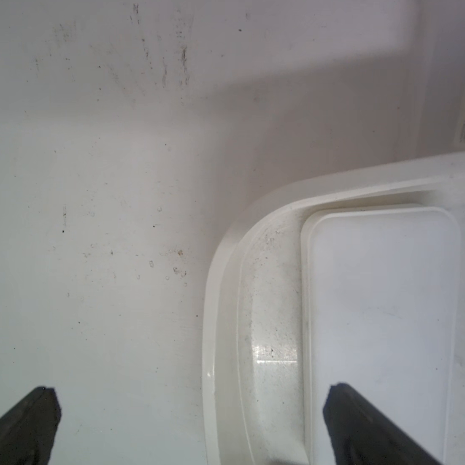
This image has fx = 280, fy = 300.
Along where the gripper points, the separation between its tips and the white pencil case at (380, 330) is 84 millimeters.
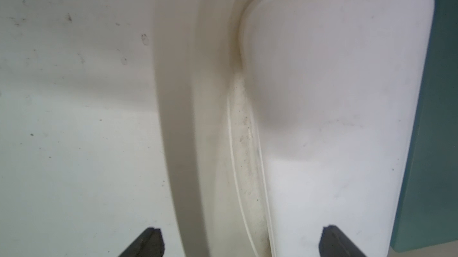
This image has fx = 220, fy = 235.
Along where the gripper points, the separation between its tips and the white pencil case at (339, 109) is 41 millimeters.
